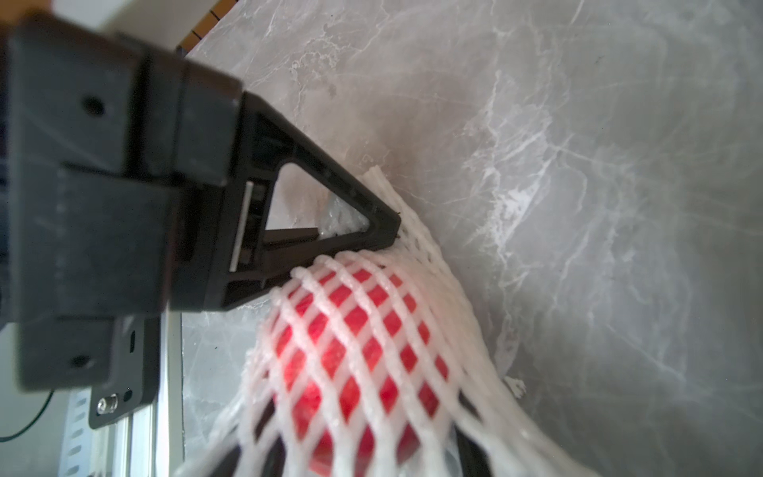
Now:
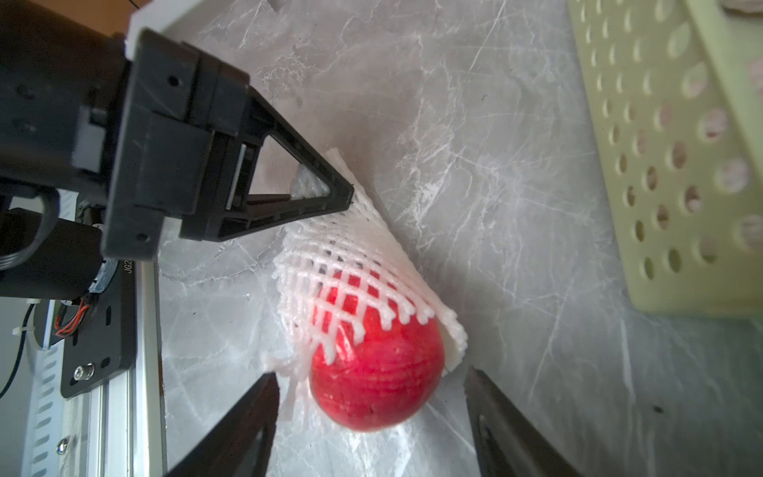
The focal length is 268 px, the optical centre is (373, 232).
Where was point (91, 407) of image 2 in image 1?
[117, 443]
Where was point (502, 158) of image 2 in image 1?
[639, 149]
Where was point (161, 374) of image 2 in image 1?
[182, 418]
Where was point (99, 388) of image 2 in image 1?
[123, 421]
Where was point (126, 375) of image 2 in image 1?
[149, 410]
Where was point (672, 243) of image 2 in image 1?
out of view
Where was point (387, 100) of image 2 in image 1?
[446, 78]
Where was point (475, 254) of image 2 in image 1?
[601, 303]
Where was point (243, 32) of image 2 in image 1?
[270, 17]
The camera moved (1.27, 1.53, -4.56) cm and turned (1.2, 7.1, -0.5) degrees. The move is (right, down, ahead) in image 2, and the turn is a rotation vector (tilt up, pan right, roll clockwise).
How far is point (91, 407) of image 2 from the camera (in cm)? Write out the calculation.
Match in image 1: (117, 443)
Lens distortion: small, but non-square pixels can throw off triangulation
Depth by eye ≈ 21.6 cm
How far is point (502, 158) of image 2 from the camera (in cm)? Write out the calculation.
Match in image 1: (639, 149)
Lens distortion: small
Corrected for the turn = (639, 149) rotated by (-1.2, -7.1, 0.5) degrees = (579, 165)
Parallax in x = 579 − 502 = 77 px
Pixels from centre = 579 − 373 = 206 px
Depth = (focal length × move right − pixels from centre × move ahead) ÷ parallax = (268 × 1.27 − 206 × (-4.56)) ÷ 77 = (340.36 − (-939.36)) ÷ 77 = 1279.72 ÷ 77 = 16.6 cm
